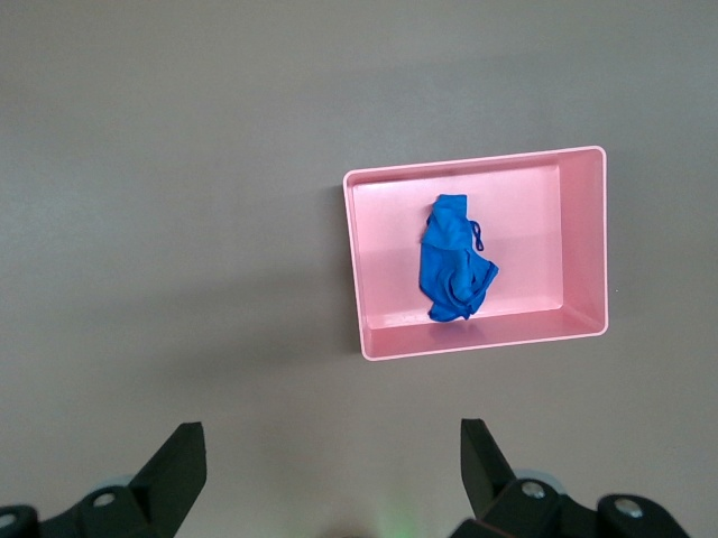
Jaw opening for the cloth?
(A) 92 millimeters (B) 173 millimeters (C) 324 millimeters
A
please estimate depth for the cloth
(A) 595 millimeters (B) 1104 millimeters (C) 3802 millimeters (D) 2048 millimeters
A
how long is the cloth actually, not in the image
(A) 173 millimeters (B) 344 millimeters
A
